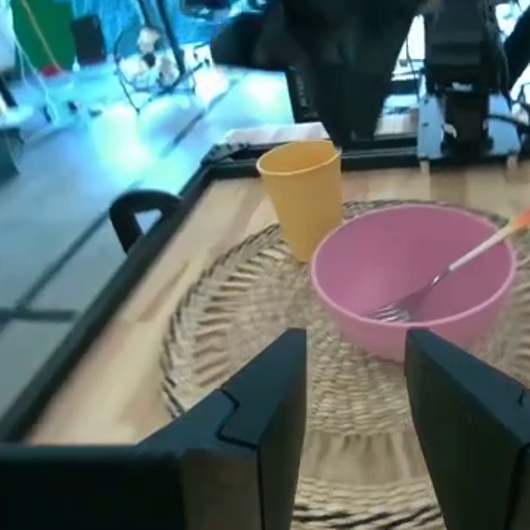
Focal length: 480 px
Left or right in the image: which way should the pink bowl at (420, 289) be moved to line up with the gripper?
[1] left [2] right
[1] left
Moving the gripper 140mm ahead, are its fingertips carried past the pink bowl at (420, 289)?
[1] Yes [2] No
[2] No
